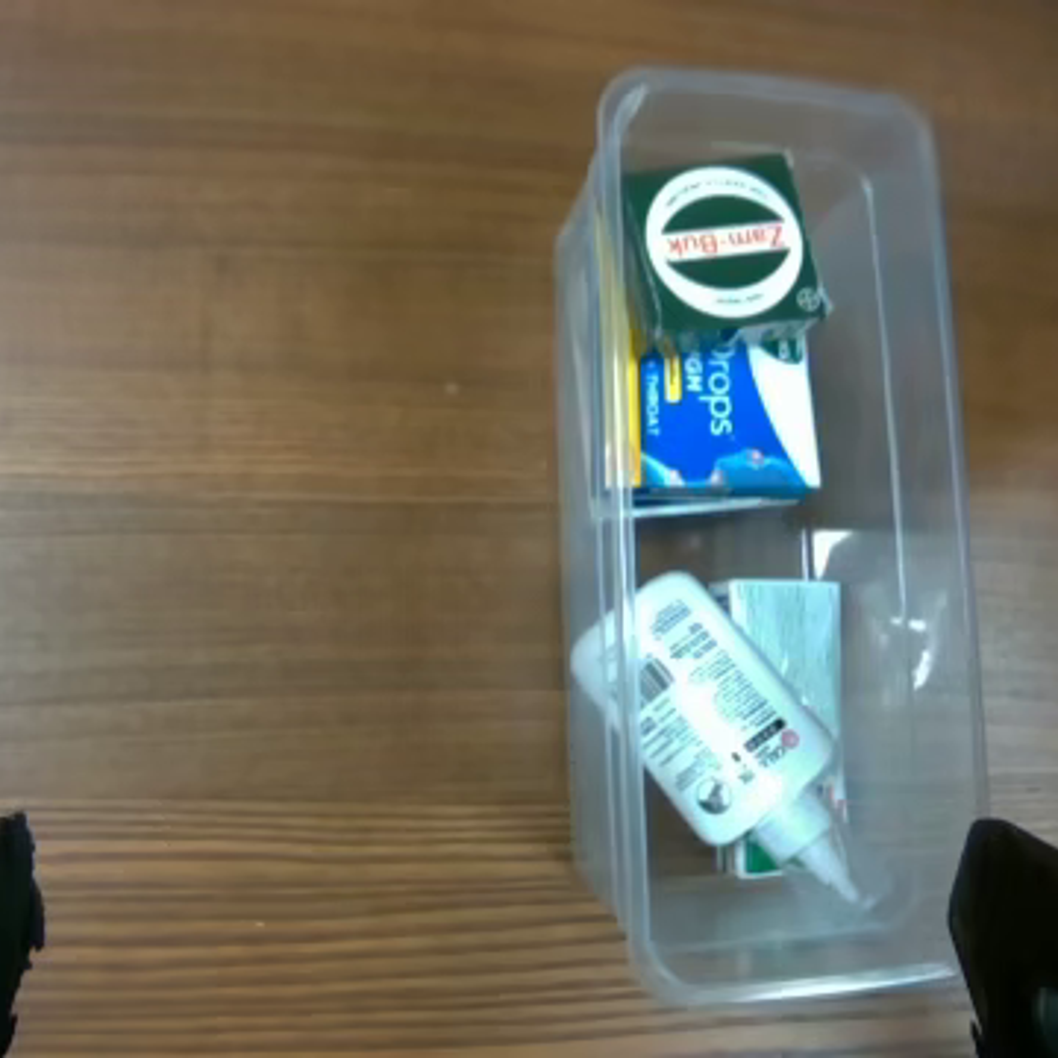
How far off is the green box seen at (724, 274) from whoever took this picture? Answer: ~32.6 cm
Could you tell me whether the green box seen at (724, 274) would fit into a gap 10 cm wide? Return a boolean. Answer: True
